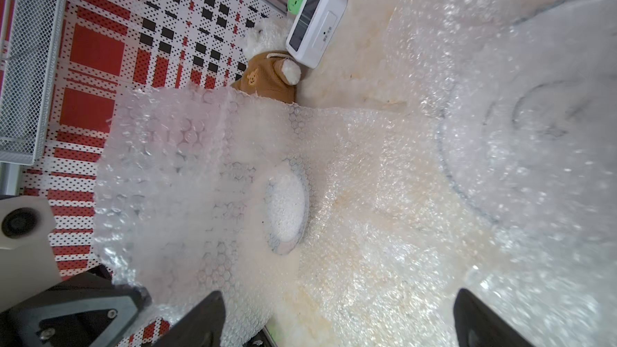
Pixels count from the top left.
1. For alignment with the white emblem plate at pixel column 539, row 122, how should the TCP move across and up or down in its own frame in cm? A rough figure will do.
right by 17 centimeters; up by 4 centimeters
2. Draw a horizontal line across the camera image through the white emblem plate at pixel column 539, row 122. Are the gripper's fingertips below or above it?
below
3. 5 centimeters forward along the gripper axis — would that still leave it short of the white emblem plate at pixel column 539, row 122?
yep
